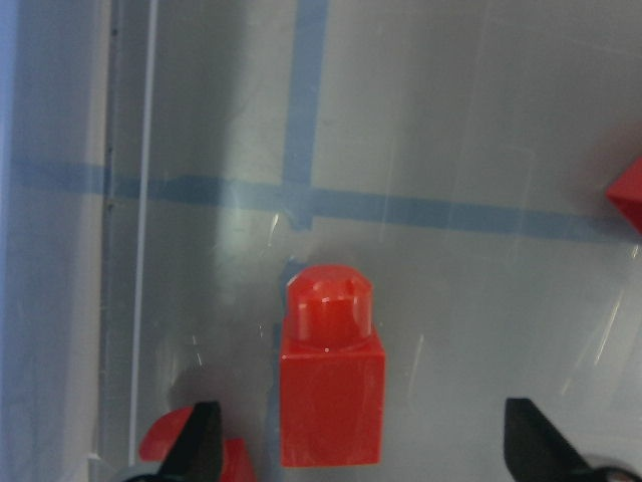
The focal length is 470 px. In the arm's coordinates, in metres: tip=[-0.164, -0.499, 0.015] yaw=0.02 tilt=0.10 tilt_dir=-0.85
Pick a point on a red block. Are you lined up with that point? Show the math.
Red block: at (331, 403)
Where the gripper would land: (359, 409)
Offset right in the picture ≈ -0.011 m
Offset up in the picture ≈ 0.016 m
Picture right, in the arm's axes = (cos(yaw), sin(yaw)) = (cos(0.02), sin(0.02)) = (1.000, 0.020)
Picture up, in the arm's axes = (-sin(yaw), cos(yaw)) = (-0.020, 1.000)
Move = offset right × picture right + offset up × picture up = -0.011 × (1.000, 0.020) + 0.016 × (-0.020, 1.000) = (-0.011, 0.016) m
New position = tip + move = (-0.164, -0.499) + (-0.011, 0.016) = (-0.175, -0.483) m
Distance to move = √((-0.011)² + 0.016²) = 0.019 m
Lined up (within 0.02 m)? 0.019 < 0.02, so yes
